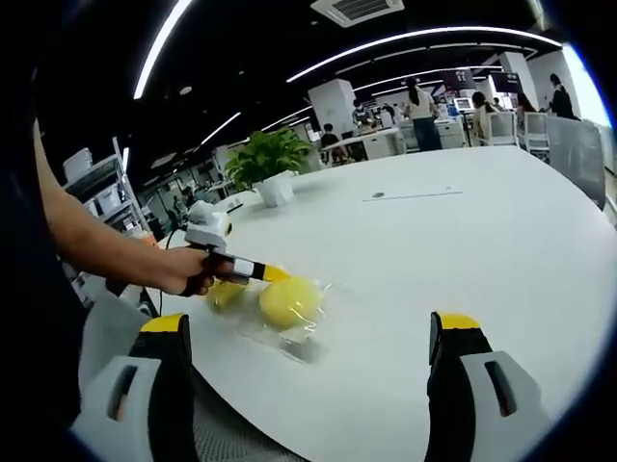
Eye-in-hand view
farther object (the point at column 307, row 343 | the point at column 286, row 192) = point at column 286, row 192
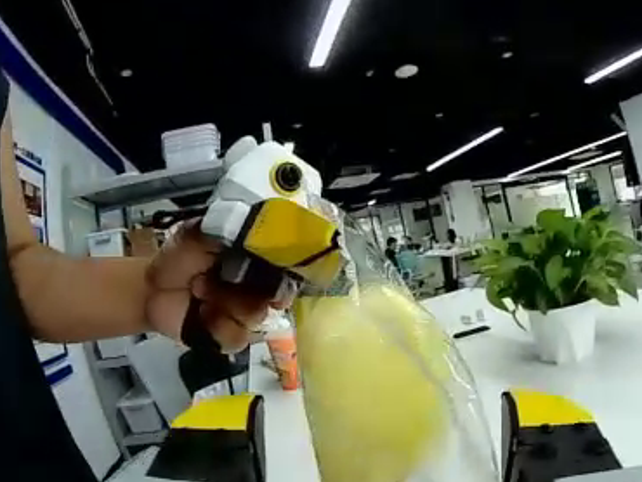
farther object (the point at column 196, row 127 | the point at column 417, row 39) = point at column 417, row 39
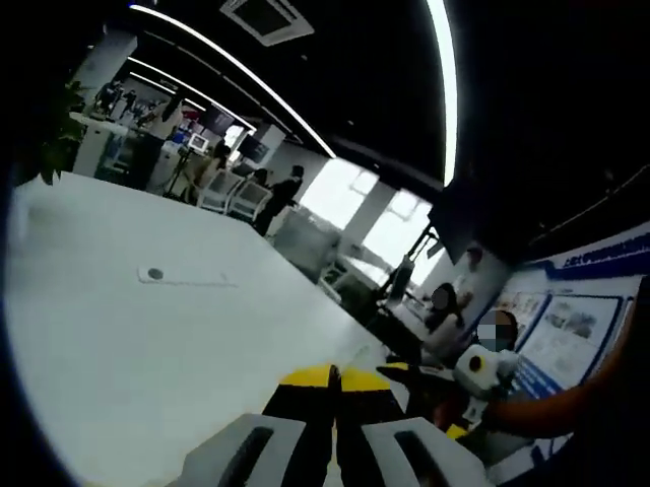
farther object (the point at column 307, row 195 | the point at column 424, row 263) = point at column 307, row 195
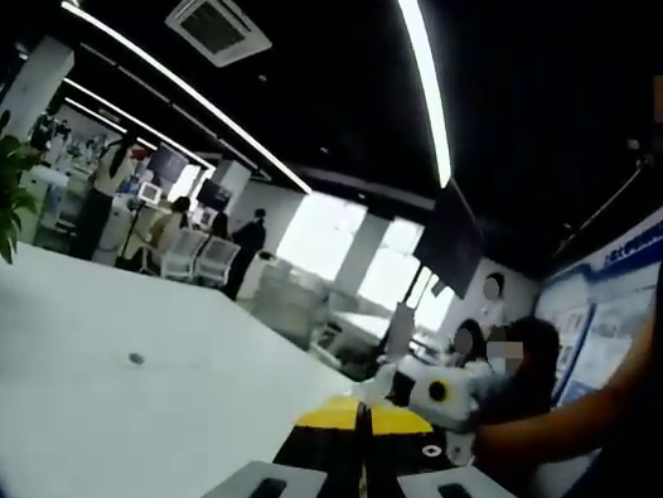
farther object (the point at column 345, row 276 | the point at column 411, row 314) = point at column 345, row 276
